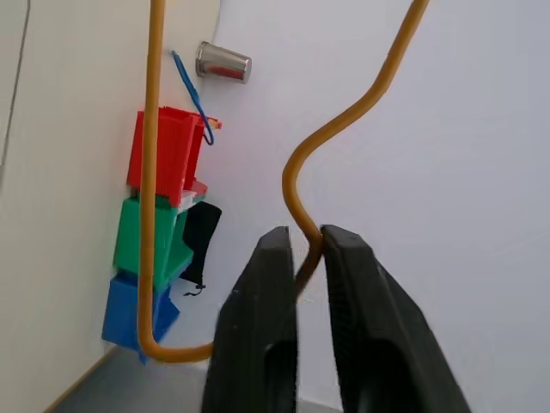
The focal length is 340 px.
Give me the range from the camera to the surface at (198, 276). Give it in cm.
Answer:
About 67.7 cm from the camera.
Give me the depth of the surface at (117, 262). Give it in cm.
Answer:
The camera is 49.4 cm from the surface at (117, 262).
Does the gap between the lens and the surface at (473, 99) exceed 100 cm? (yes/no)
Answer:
No
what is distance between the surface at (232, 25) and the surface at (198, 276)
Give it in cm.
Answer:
~48.9 cm
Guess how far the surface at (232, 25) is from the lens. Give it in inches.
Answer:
Estimated at 25.1 in.
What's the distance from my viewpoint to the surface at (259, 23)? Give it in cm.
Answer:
About 63.4 cm from the camera.
